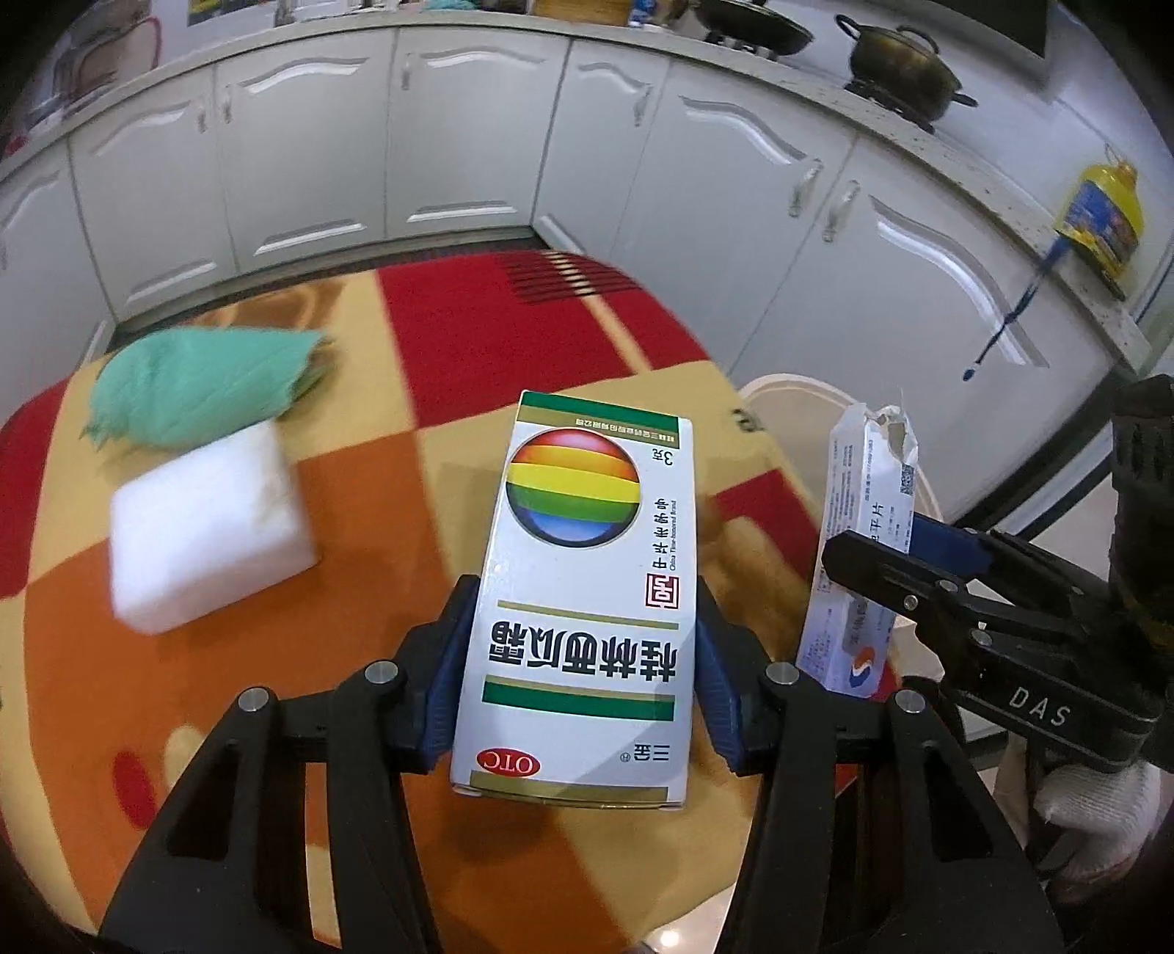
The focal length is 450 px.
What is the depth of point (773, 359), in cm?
68.9
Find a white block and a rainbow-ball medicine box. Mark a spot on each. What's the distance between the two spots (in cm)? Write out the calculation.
White block: at (210, 528), depth ≈ 11.5 cm
Rainbow-ball medicine box: at (577, 693), depth ≈ 8.7 cm
Difference in the image plane ≈ 12.9 cm
Depth difference = 11.5 - 8.7 = 2.8 cm
Straight-line distance = sqrt(difference in the image plane^2 + depth difference^2) = sqrt(12.9^2 + 2.8^2) = 13.2 cm
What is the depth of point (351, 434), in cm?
18.8
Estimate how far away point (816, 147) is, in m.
0.455
